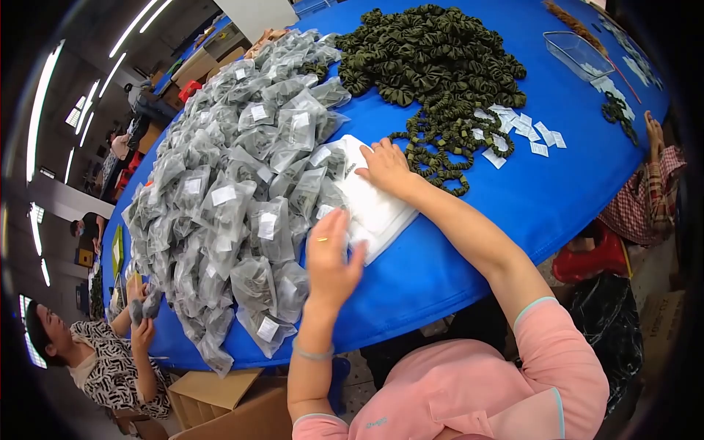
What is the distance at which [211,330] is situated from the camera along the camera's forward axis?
1.469 ft

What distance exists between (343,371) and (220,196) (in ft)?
3.69

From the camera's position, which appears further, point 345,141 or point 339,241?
point 345,141

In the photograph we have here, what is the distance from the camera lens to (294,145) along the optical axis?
0.45 m

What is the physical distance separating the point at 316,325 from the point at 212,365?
0.42 metres

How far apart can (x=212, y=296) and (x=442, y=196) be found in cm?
49.0

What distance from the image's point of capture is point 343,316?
1.383 feet

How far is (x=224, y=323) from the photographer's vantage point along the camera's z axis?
0.46 m

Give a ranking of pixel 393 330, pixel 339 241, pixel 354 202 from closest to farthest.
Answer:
pixel 339 241, pixel 393 330, pixel 354 202

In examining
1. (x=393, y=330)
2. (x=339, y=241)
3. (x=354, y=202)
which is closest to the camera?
(x=339, y=241)

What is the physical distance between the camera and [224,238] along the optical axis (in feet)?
1.24

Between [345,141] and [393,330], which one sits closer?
[393,330]

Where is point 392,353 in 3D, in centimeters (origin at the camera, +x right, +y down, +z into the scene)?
(11.2, 34.8, 51.9)

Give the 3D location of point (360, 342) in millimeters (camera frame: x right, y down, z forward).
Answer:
(20, 230, 391)

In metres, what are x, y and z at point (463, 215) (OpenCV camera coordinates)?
(0.162, -0.012, 0.295)

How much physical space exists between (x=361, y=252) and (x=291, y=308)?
193 millimetres

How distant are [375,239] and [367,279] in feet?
0.25

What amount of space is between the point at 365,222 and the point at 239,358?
1.544 feet

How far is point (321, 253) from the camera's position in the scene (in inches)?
12.19

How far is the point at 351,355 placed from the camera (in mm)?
1071

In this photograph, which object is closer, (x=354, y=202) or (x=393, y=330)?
(x=393, y=330)

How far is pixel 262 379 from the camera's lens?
0.73m

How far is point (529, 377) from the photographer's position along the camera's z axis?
0.452 feet
